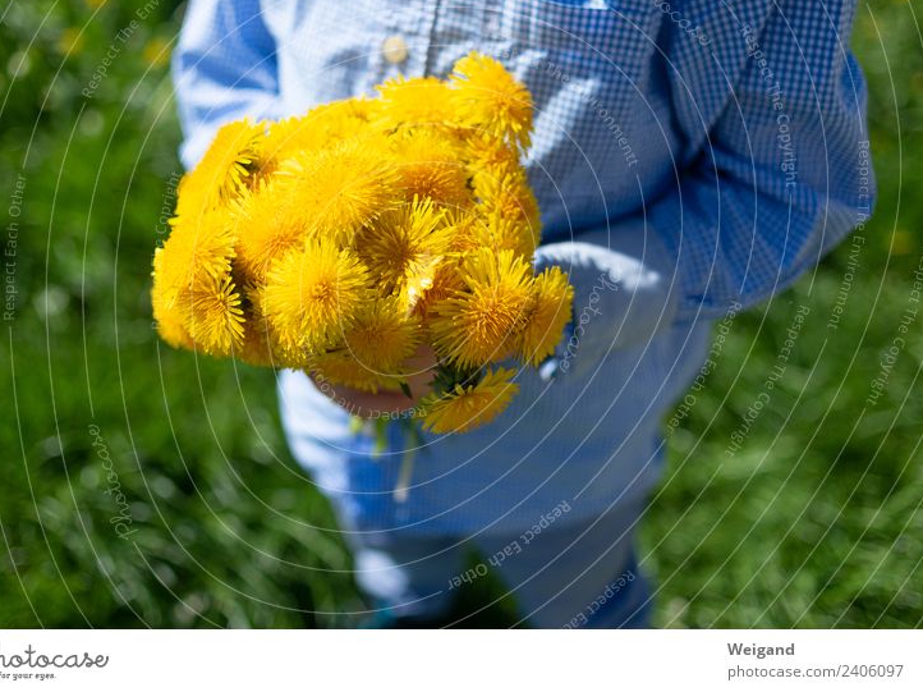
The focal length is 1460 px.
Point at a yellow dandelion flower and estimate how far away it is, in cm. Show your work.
Location: (313, 296)
Edges: (280, 344), (345, 250)
Span in pixels = sqrt((345 - 280)**2 + (344 - 250)**2) = 114 px
True span ~ 4.5 cm
Distance from the camera = focal length * true span / span in pixels = 1460 * 4.5 / 114 = 57.6 cm
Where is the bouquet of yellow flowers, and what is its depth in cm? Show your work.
Location: (371, 246)
Edges: (156, 253), (540, 230)
Span in pixels = sqrt((540 - 156)**2 + (253 - 230)**2) = 385 px
True span ~ 15.6 cm
Distance from the camera = focal length * true span / span in pixels = 1460 * 15.6 / 385 = 59.2 cm
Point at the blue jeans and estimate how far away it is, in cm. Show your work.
Location: (523, 566)
Edges: (357, 566), (643, 576)
Span in pixels = sqrt((643 - 357)**2 + (576 - 566)**2) = 286 px
True span ~ 16.2 cm
Distance from the camera = focal length * true span / span in pixels = 1460 * 16.2 / 286 = 82.7 cm
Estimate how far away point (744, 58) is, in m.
0.67
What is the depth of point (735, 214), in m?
0.72
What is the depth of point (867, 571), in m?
1.04
